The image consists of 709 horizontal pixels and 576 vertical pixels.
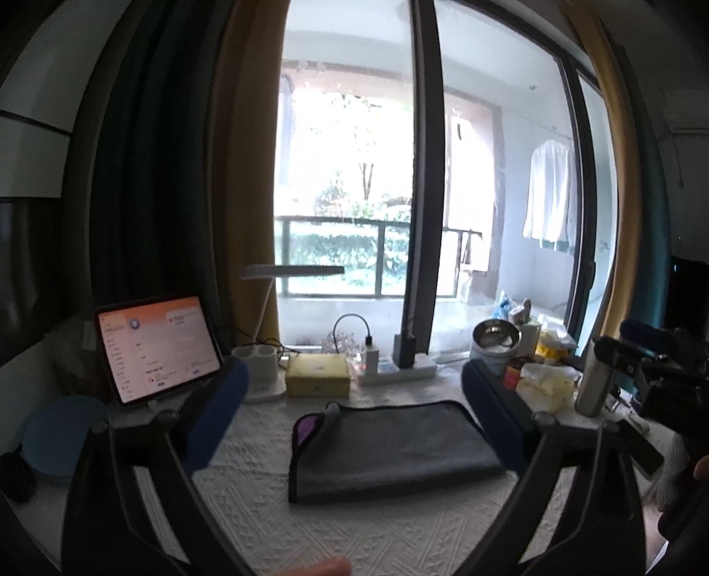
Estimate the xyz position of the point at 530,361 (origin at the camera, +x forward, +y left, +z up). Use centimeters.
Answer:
(47.9, -38.8, -16.2)

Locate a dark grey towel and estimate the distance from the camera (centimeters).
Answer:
(390, 447), 34.5 centimeters

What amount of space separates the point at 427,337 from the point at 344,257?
32.9 centimetres

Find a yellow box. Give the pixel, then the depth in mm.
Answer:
[317, 376], 468 mm

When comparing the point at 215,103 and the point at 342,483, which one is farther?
the point at 215,103

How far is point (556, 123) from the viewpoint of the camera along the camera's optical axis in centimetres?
74.5

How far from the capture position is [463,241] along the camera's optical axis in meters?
0.756

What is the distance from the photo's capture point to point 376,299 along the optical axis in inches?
29.40

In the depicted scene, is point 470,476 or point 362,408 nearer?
point 470,476

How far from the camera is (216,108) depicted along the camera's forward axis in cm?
40.1

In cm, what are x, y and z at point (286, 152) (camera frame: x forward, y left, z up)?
(58.9, 15.7, 32.6)

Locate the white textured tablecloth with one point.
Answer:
(355, 532)

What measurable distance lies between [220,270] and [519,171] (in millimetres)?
957

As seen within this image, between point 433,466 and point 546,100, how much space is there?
1316mm

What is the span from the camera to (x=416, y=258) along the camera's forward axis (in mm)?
714

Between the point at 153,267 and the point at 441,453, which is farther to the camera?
the point at 153,267

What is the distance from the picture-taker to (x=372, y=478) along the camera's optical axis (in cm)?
27.4

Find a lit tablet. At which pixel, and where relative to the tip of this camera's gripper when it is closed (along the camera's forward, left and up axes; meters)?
(155, 345), offset (0.262, 0.356, -0.072)

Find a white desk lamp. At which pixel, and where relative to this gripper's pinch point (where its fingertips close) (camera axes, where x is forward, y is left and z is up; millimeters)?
(266, 354), offset (380, 168, -100)

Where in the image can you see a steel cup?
[596, 376]

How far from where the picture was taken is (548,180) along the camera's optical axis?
79.1 cm

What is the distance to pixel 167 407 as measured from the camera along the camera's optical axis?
1.184 ft

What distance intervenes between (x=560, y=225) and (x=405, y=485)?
1113 millimetres
